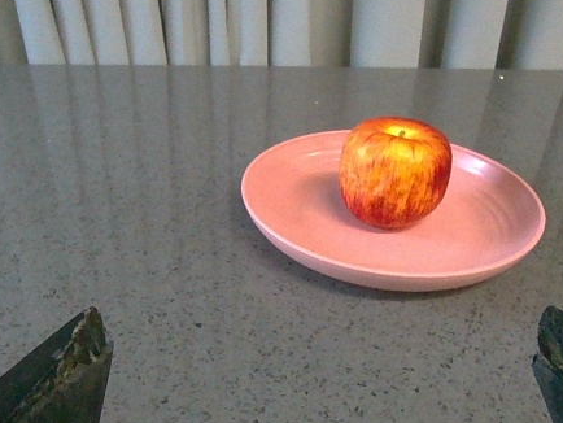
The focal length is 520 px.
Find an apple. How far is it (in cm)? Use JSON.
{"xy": [396, 171], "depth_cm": 30.1}
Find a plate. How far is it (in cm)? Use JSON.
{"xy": [293, 212], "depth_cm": 35.5}
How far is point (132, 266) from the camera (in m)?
0.312
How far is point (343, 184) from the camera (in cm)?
33.4
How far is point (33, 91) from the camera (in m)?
0.611
